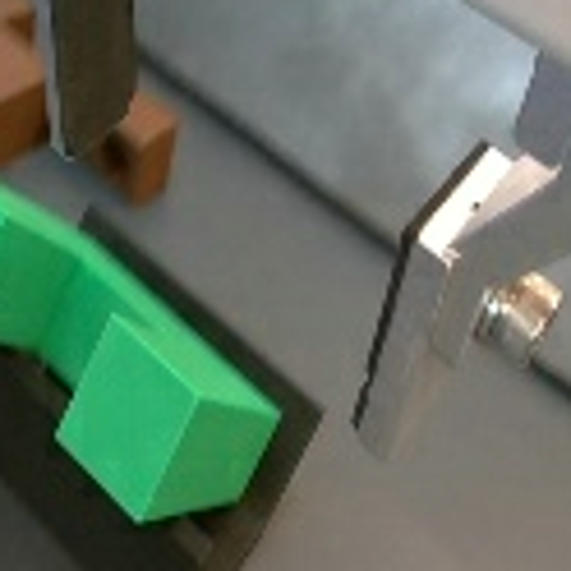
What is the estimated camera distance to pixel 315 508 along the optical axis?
11.55 inches

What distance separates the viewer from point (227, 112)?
0.446 meters

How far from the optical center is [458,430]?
13.74 inches

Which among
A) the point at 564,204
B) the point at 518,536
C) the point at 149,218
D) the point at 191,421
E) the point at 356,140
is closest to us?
the point at 564,204

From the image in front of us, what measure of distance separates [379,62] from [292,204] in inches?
3.09

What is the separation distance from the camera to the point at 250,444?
0.814 feet

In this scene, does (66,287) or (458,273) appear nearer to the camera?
(458,273)

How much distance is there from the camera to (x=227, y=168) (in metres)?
0.424

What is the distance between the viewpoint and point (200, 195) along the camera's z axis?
0.399 meters

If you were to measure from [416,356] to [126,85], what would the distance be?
88 mm

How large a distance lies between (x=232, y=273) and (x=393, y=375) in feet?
0.820

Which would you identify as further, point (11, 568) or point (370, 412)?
point (11, 568)

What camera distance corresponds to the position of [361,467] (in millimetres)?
315

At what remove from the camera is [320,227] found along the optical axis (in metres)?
0.415

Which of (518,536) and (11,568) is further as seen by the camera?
(518,536)

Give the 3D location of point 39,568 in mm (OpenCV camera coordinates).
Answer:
(-86, 74, 237)

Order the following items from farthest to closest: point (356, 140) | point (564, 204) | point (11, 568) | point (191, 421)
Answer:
point (356, 140) > point (11, 568) > point (191, 421) > point (564, 204)

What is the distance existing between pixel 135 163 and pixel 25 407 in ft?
0.511

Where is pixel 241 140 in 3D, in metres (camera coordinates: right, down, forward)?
(-0.027, -0.065, 0.446)

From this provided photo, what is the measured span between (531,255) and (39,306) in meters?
0.169

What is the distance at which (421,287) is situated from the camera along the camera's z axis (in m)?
0.112

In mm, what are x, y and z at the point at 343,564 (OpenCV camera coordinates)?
(22, 82, 281)

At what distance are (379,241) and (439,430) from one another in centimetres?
10.4
